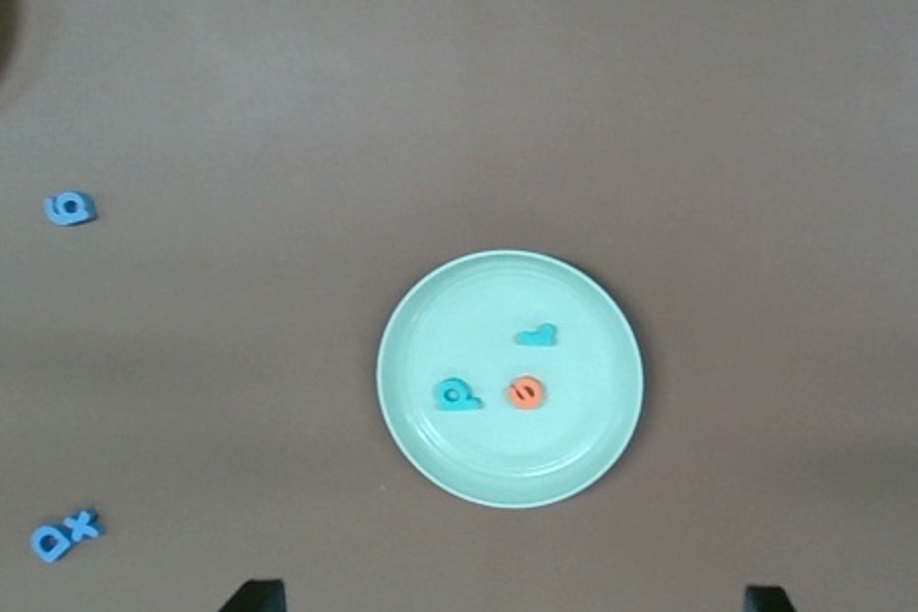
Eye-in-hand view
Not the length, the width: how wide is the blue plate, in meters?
0.198 metres
